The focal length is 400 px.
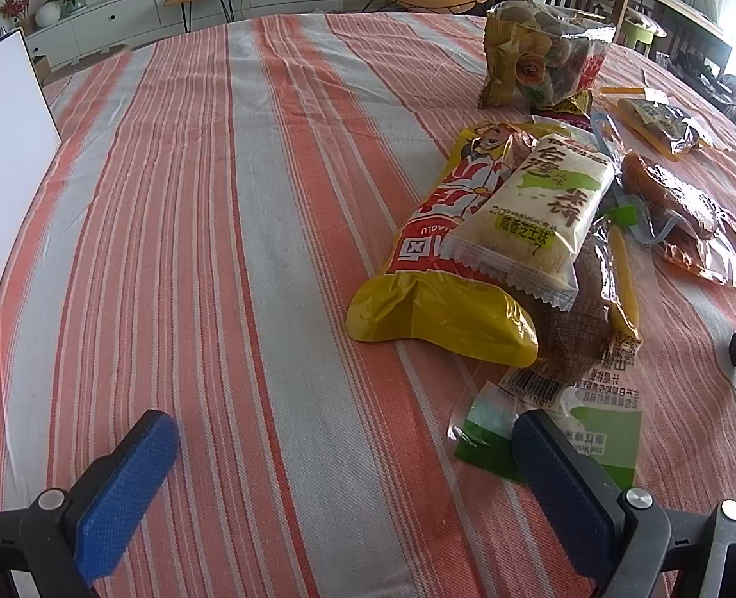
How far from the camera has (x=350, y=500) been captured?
10.2 cm

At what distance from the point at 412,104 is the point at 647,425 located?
226mm

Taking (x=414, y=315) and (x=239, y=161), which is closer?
(x=414, y=315)

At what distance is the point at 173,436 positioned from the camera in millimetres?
104

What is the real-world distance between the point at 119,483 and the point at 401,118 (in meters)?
0.230

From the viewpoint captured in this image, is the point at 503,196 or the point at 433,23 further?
the point at 433,23

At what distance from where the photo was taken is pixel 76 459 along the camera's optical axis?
0.098m

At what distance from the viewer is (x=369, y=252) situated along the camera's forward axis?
15.7 centimetres

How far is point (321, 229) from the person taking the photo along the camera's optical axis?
163 mm

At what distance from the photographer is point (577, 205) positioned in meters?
0.118

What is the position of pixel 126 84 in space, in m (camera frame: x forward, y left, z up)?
(0.271, 0.216, 0.197)

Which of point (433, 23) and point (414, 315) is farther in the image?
point (433, 23)

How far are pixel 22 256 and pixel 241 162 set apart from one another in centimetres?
13.3

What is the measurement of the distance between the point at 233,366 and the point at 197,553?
6.2cm

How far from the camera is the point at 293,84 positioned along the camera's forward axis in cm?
25.1

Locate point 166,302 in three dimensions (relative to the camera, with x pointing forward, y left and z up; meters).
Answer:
(0.138, 0.077, -0.001)

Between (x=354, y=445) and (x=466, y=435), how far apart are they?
1.35 inches

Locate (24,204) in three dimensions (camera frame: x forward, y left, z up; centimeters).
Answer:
(16.5, 20.5, 5.8)

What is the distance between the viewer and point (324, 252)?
15.6cm

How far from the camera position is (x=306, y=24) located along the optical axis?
35.2 centimetres

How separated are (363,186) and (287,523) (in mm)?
145

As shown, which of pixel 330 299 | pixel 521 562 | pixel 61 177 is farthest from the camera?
pixel 61 177

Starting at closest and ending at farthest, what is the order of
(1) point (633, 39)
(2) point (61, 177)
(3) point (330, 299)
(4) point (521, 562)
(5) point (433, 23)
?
(4) point (521, 562), (3) point (330, 299), (2) point (61, 177), (5) point (433, 23), (1) point (633, 39)
